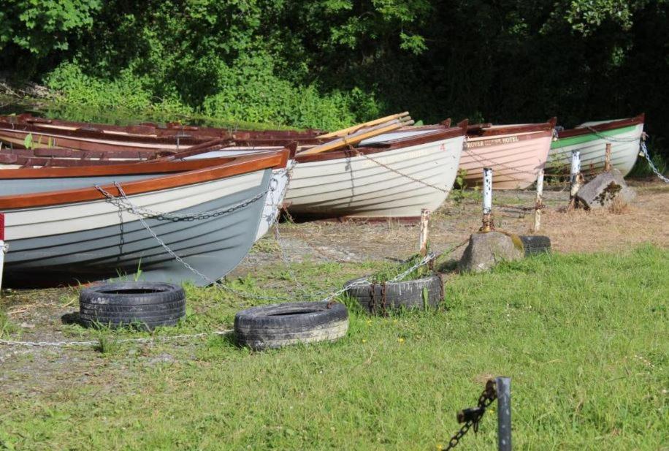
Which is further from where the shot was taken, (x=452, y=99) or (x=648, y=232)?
(x=452, y=99)

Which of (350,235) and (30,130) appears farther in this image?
(30,130)

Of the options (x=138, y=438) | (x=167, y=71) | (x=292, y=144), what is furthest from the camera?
(x=167, y=71)

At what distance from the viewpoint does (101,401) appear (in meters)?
9.25

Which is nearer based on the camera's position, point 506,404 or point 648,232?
point 506,404

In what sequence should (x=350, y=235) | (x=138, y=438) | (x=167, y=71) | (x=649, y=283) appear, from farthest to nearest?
(x=167, y=71) → (x=350, y=235) → (x=649, y=283) → (x=138, y=438)

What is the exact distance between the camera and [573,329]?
10899 millimetres

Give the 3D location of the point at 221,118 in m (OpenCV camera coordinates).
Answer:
(-2.99, -2.82, 41.48)

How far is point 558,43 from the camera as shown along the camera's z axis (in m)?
41.1

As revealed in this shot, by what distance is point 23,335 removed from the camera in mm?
12044

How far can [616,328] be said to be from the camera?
10913 millimetres

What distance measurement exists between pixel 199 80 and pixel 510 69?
8635 mm

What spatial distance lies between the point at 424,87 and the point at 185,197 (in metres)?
31.8

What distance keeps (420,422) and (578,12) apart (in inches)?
894

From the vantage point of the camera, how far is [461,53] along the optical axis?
4491 cm

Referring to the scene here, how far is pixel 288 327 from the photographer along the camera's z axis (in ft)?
35.4

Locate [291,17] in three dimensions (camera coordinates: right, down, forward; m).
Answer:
(-1.25, -5.98, 45.16)

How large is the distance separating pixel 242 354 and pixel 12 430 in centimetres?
261

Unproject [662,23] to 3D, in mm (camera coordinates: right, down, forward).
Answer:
(7365, -4532, 35206)

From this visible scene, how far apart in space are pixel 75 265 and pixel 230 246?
59.8 inches

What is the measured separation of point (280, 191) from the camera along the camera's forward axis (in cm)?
1752

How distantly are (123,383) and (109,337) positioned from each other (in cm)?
183

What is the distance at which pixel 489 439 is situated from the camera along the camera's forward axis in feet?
25.6
